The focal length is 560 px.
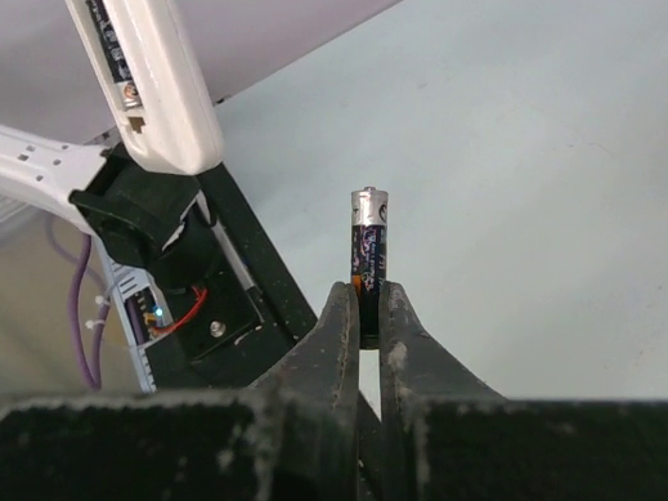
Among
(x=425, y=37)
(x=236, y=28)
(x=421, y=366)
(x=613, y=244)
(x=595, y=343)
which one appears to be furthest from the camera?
(x=236, y=28)

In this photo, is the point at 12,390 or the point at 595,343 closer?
the point at 595,343

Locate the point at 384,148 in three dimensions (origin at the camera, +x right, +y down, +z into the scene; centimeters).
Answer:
(5.5, -11.0, 59.1)

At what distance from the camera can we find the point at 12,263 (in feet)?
2.171

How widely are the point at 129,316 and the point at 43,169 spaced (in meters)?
0.166

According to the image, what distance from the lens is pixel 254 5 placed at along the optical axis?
737 mm

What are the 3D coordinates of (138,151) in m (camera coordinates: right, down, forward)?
(-0.071, -0.037, 0.207)

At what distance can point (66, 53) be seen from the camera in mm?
691

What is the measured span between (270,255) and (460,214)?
0.620 ft

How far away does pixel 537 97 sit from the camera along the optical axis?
1.858 feet

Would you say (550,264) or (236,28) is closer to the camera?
(550,264)

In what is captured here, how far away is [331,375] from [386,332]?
2.4 cm

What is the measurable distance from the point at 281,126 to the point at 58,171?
10.77 inches

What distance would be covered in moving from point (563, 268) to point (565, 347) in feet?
0.233

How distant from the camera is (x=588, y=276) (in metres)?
0.436

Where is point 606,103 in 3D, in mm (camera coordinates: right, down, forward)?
(275, -148, 533)

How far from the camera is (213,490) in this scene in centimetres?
3.2

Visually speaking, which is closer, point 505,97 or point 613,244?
point 613,244

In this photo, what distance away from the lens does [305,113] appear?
66.4cm

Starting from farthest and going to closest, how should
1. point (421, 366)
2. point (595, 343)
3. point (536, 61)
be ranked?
1. point (536, 61)
2. point (595, 343)
3. point (421, 366)

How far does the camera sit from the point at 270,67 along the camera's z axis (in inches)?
31.38

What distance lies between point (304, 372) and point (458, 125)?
532 millimetres

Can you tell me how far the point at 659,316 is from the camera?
1.312 ft
